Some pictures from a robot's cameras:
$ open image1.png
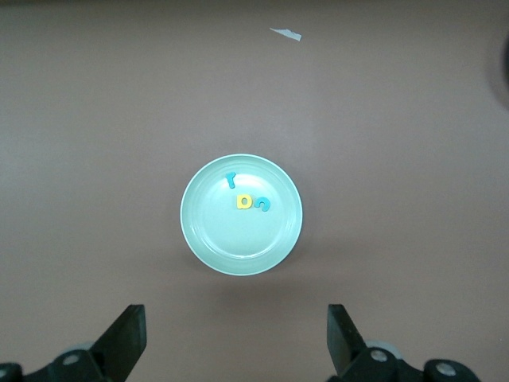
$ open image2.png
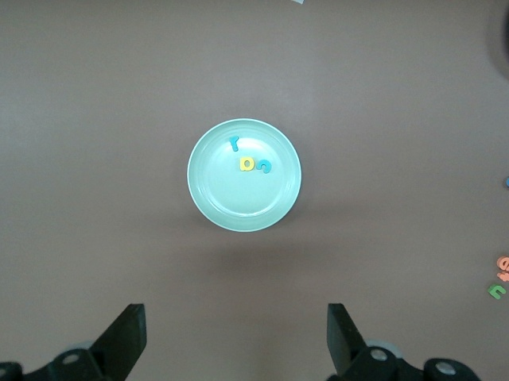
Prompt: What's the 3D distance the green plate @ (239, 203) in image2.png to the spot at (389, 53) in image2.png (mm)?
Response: ~367 millimeters.

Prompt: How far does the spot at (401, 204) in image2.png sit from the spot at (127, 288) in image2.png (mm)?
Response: ~544 millimeters.

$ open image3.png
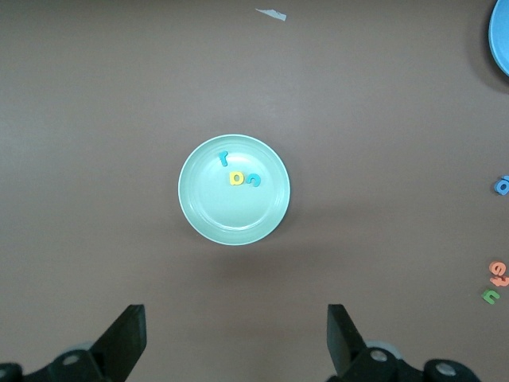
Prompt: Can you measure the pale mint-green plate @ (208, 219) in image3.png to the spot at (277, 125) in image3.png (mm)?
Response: ~210 millimeters.

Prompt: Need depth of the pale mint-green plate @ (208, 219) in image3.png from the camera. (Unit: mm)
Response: ~569 millimeters.

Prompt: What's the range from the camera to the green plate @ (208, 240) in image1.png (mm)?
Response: ~518 millimeters.

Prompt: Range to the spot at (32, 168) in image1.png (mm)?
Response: ~530 millimeters.

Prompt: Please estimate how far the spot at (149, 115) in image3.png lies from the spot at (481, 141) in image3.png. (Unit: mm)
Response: ~599 millimeters.

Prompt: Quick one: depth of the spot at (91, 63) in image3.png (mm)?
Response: ~549 millimeters.

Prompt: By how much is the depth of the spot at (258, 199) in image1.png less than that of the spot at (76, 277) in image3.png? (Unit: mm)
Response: 87 millimeters.

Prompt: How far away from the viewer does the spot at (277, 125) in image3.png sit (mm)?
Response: ~554 millimeters.

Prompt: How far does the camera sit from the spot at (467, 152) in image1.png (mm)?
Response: ~514 millimeters.

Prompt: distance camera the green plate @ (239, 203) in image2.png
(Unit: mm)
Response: ~561 millimeters.

